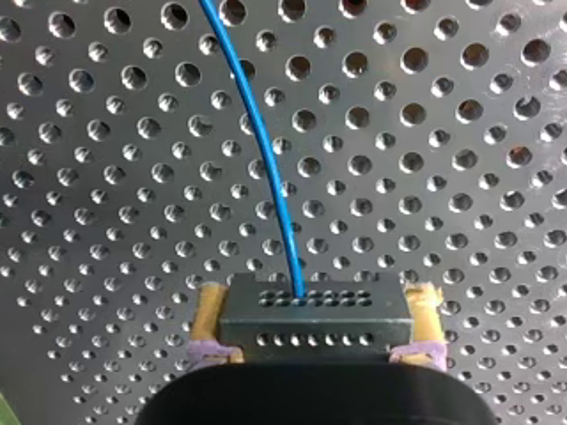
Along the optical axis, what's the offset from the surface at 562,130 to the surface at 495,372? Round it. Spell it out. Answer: eight centimetres
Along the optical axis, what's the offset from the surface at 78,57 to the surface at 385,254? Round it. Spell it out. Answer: four centimetres
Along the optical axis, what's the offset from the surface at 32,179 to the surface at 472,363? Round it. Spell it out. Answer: four centimetres
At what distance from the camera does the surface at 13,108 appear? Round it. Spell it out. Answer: twenty-one centimetres
